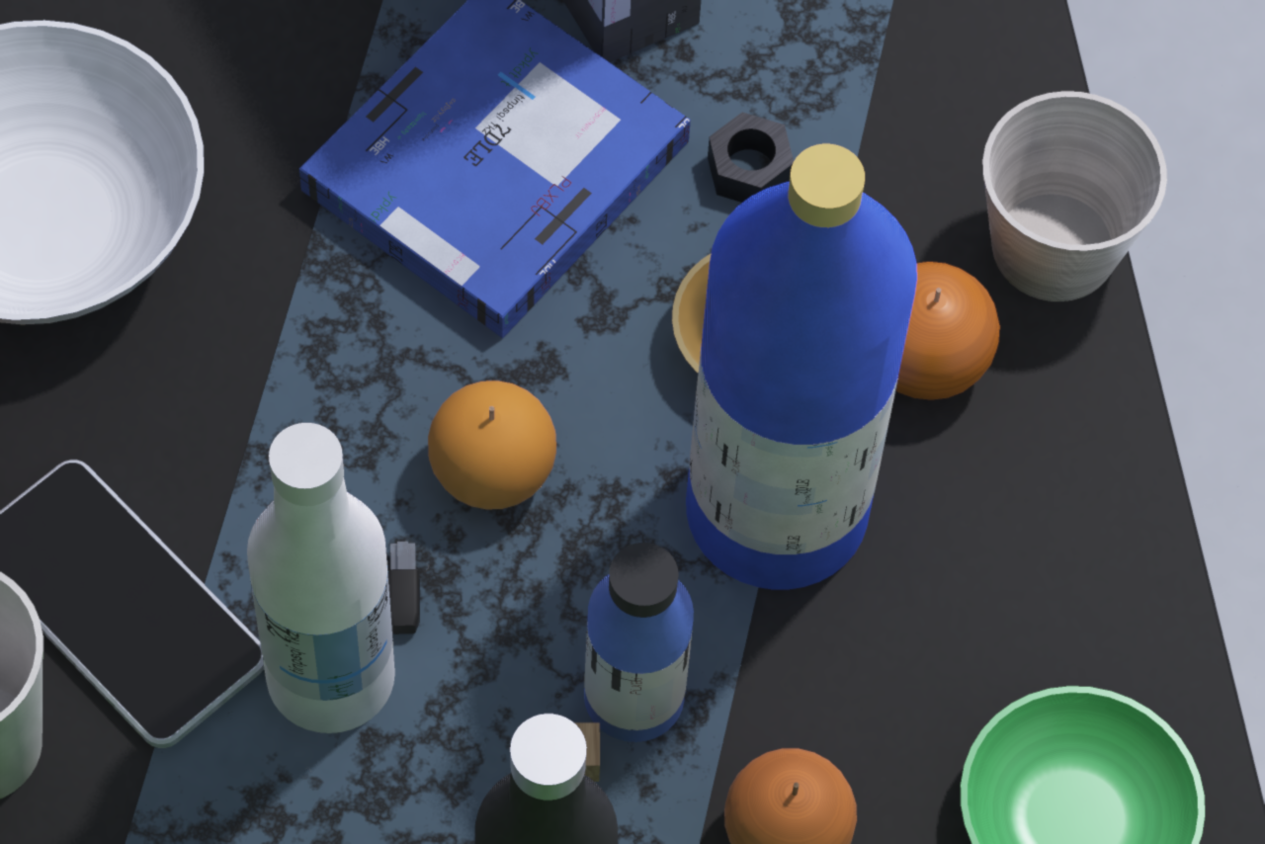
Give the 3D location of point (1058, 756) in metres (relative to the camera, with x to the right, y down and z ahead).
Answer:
(0.198, 0.155, 1.691)

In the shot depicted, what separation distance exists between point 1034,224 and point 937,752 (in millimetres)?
287

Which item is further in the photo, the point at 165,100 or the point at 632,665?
the point at 165,100

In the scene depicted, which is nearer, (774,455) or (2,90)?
(774,455)

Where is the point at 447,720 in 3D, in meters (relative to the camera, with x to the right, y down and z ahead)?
(-0.086, 0.139, 1.693)

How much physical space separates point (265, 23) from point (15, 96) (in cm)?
13.6

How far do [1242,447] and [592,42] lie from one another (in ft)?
3.665

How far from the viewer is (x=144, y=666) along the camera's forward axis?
1692 millimetres

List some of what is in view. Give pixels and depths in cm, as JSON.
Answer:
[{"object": "box", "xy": [495, 158], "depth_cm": 180.4}, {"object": "nut", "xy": [749, 138], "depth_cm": 182.7}]

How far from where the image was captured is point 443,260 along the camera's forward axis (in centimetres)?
177.7

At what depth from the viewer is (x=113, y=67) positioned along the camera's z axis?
1802 mm

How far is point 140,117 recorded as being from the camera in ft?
5.922

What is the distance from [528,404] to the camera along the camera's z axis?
5.615ft

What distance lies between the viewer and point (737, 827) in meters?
1.632

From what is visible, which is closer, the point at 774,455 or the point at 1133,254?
the point at 774,455

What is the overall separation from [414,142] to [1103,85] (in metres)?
1.279

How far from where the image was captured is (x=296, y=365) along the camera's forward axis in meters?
1.774

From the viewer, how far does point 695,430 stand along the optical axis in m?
1.662
